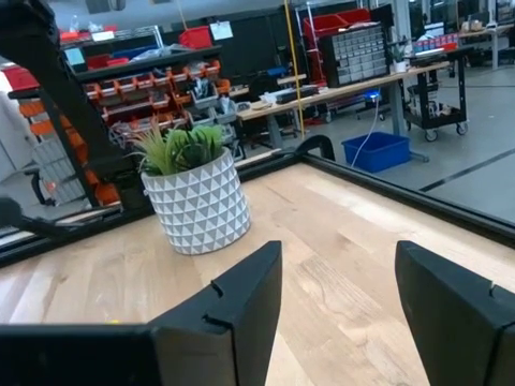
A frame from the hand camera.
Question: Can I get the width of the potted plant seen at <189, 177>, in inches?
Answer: 4.8 inches

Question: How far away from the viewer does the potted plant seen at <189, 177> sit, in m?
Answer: 0.452 metres

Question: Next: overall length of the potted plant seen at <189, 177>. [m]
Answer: 0.178 metres

